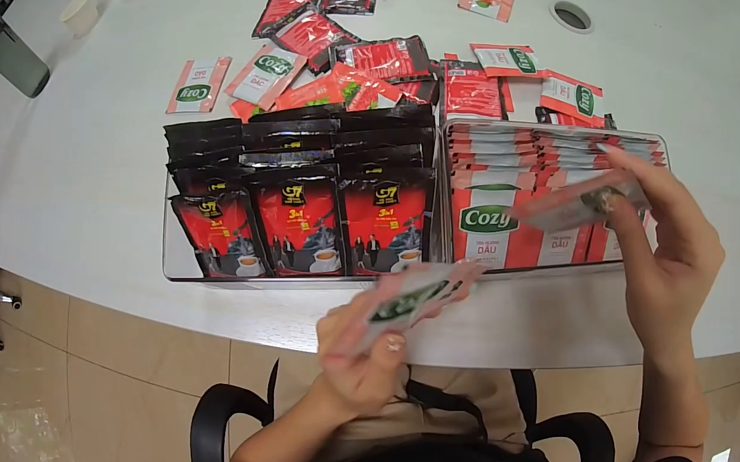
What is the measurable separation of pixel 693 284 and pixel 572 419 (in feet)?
1.482

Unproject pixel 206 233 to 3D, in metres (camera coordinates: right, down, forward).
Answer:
(-0.125, 0.001, 0.260)

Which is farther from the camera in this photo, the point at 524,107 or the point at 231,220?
the point at 524,107

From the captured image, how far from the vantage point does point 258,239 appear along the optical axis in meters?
0.264

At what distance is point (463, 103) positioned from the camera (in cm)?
32.3

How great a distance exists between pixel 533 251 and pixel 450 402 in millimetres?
246

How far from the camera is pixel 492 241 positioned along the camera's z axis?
10.83 inches

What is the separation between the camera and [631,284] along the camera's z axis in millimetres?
163

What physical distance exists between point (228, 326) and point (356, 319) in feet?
0.605

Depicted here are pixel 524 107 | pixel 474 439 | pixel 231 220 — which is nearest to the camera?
pixel 231 220

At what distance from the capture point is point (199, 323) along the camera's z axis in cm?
29.0

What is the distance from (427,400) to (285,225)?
30.9cm

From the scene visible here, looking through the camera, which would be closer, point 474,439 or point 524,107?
point 524,107

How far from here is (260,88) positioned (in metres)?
0.339

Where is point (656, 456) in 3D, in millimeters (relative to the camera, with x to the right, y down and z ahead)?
(257, 210, 207)

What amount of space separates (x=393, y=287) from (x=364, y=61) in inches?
10.89

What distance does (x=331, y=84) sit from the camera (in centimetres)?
33.2

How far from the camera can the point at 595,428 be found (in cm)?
41.3

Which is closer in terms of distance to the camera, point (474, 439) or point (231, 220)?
point (231, 220)

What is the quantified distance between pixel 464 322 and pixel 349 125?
6.95 inches

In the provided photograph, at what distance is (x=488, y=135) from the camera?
0.245 metres

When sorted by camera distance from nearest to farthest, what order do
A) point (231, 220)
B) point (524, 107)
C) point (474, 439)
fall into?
point (231, 220), point (524, 107), point (474, 439)

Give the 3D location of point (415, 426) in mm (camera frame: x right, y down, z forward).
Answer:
(50, 235, 390)
